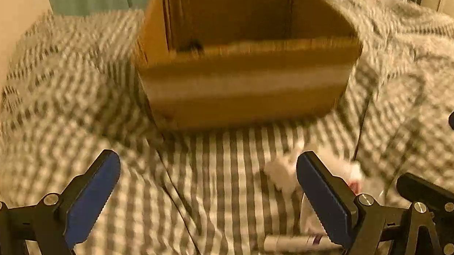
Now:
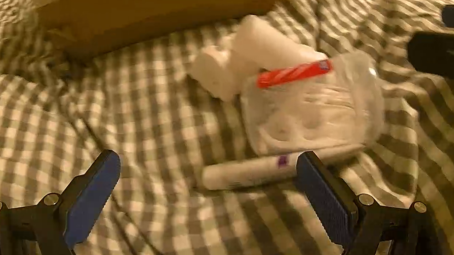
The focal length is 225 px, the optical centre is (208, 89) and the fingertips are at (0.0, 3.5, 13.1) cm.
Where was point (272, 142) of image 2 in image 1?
[312, 228]
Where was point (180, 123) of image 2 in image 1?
[253, 205]
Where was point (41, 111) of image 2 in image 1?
[143, 180]
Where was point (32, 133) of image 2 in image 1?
[138, 198]
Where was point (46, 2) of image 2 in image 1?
[161, 101]
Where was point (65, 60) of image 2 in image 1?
[160, 135]
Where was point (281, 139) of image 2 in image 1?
[318, 227]
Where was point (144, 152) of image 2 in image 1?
[224, 221]
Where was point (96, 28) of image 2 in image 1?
[193, 122]
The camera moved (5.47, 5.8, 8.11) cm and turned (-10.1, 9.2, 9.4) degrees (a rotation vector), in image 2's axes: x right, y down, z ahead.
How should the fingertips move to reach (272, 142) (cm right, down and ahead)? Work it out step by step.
Same point in image 1: (312, 228)
Lens distortion: too large to triangulate
Estimated depth ~ 14.0 cm
Right of the camera ~ 4.2 cm
Down from the camera ~ 3.4 cm
Offset = (right, down, depth) - fingertips = (4.2, 3.4, 14.0) - (0.0, 3.5, 13.1) = (4.2, -0.1, 0.9) cm
Between the fingers? maybe
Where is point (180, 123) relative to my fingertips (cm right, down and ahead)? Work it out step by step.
Same point in image 1: (253, 205)
Lens distortion: too large to triangulate
Estimated depth ~ 18.5 cm
Right of the camera = (x - centre x) * depth / focal length = (180 - 208) * 18.5 / 225 = -2.3 cm
Down from the camera = (y - centre y) * depth / focal length = (123 - 89) * 18.5 / 225 = 2.8 cm
Offset = (right, down, depth) - fingertips = (-2.3, 2.8, 18.5) - (0.0, 3.5, 13.1) = (-2.3, -0.7, 5.4) cm
Between the fingers? no
